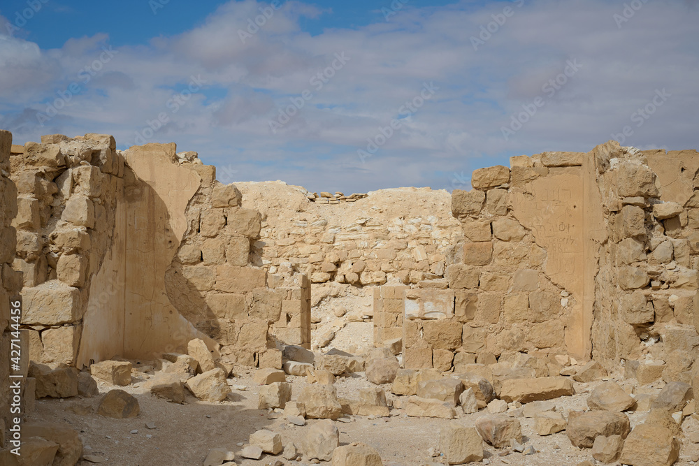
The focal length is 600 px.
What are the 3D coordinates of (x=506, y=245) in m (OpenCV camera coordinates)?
(1.89, 0.15, 7.20)

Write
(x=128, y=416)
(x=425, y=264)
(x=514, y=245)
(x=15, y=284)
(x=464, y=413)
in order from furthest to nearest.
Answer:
(x=425, y=264), (x=514, y=245), (x=464, y=413), (x=128, y=416), (x=15, y=284)

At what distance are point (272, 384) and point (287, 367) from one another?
64.2 inches

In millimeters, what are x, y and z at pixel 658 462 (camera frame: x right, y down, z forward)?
(2140, 1591, 4145)

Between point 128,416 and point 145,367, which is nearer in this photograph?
point 128,416

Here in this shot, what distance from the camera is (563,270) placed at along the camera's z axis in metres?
7.13

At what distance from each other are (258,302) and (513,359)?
10.4 ft

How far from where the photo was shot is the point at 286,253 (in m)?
17.5

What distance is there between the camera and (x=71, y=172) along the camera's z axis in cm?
641

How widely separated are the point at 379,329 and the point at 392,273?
3.48 metres

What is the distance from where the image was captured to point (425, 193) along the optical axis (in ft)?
66.1

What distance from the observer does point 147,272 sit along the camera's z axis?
7.48m

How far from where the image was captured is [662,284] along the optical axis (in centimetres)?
599

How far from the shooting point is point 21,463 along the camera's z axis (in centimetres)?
347

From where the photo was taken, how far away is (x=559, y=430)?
5023 millimetres

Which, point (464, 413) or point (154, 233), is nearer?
point (464, 413)

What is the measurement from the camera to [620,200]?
6176 mm

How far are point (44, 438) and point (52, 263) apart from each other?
8.68ft

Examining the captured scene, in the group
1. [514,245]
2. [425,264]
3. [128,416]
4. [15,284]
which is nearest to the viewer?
[15,284]

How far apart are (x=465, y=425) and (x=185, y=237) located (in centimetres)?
410

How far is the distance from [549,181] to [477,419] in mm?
3239

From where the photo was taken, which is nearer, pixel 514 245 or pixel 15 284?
pixel 15 284

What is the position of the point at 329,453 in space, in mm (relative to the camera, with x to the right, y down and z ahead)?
(-153, 1696, 4613)
